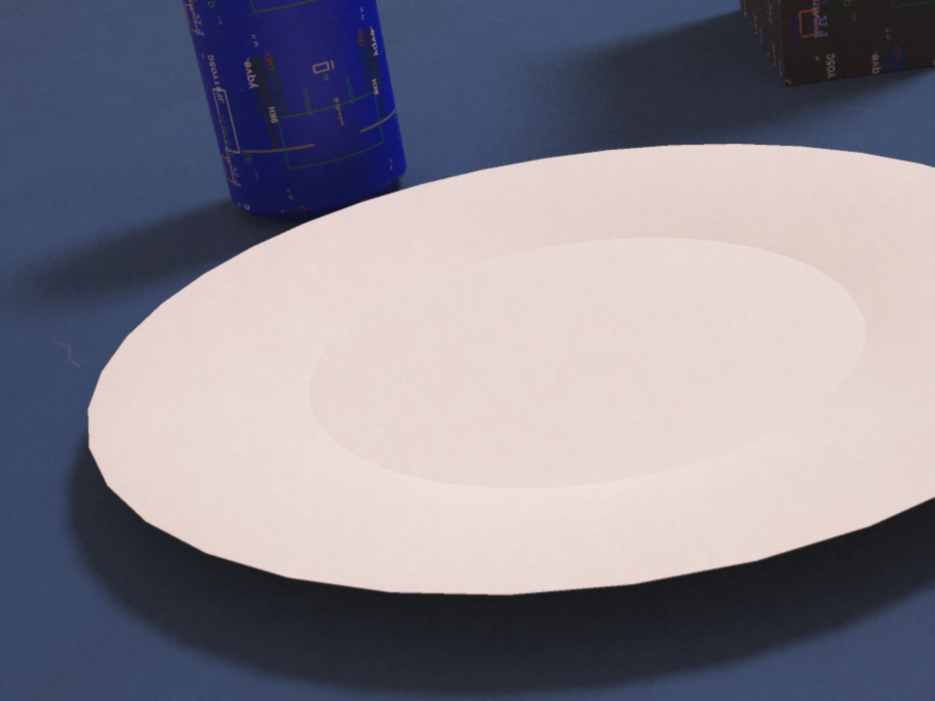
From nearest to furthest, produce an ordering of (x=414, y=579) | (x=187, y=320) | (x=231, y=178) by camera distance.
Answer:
(x=414, y=579), (x=187, y=320), (x=231, y=178)

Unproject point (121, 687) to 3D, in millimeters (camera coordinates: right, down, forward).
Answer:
(-60, 58, 230)

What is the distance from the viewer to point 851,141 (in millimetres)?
428

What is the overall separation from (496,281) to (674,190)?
0.063 m

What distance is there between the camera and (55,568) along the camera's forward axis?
26.9 centimetres

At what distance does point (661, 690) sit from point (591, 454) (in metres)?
0.069

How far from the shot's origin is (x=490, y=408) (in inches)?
11.53

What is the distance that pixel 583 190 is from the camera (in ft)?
1.288

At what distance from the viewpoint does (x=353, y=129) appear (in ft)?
1.404

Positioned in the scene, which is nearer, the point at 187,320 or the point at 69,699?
the point at 69,699

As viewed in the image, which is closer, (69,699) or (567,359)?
(69,699)

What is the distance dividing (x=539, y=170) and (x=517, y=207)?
23 mm

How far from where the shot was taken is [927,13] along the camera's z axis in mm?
480

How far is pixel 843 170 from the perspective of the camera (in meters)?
0.366

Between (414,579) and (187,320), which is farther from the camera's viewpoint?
(187,320)

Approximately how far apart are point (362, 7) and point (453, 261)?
102 mm

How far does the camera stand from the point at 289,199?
0.432 m

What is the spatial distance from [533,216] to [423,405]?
0.104 metres

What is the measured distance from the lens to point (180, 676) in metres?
0.230

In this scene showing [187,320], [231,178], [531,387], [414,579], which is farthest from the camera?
[231,178]

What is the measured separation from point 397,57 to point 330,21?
9.28 inches

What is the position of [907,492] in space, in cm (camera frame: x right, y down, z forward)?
(7.2, 2.3, 22.0)

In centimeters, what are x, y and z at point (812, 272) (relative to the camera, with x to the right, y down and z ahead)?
(8.6, -1.9, 33.1)
